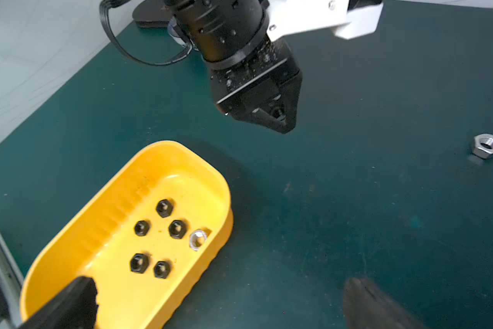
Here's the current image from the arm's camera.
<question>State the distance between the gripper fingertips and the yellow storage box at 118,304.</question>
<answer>27.9 cm</answer>
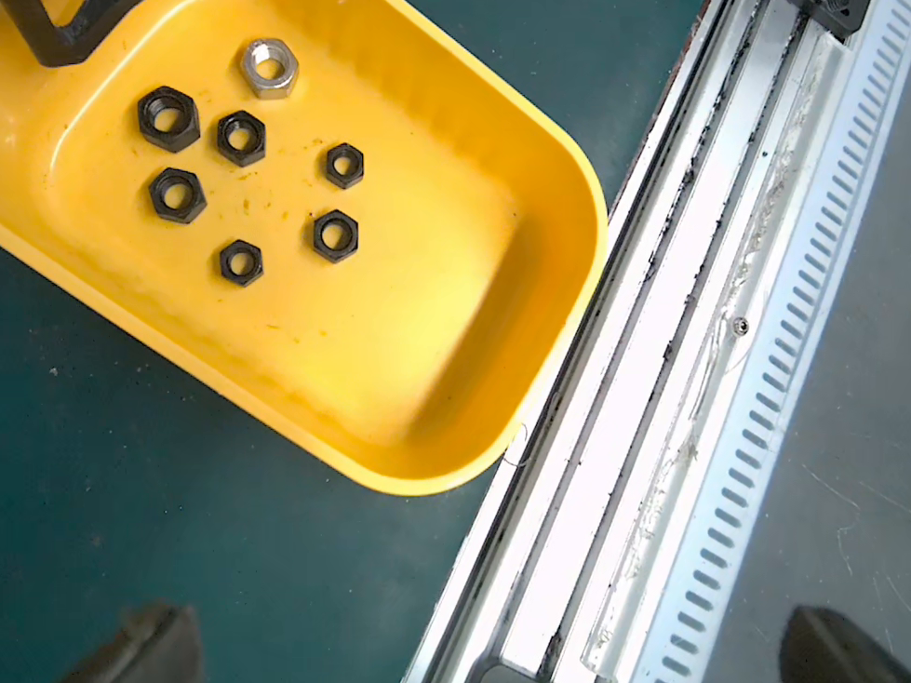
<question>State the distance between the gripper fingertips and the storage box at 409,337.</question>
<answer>21.8 cm</answer>
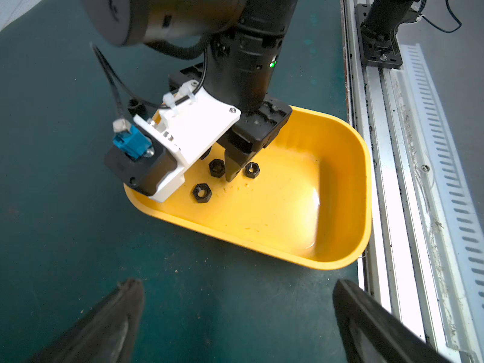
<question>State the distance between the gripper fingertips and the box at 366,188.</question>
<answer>16.2 cm</answer>
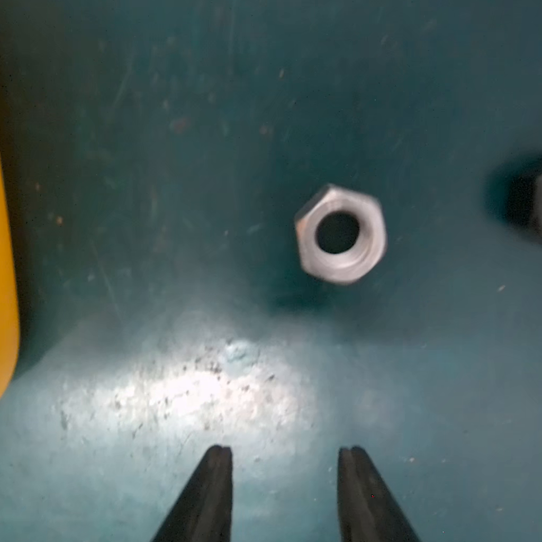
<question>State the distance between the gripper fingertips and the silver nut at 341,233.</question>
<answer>6.7 cm</answer>
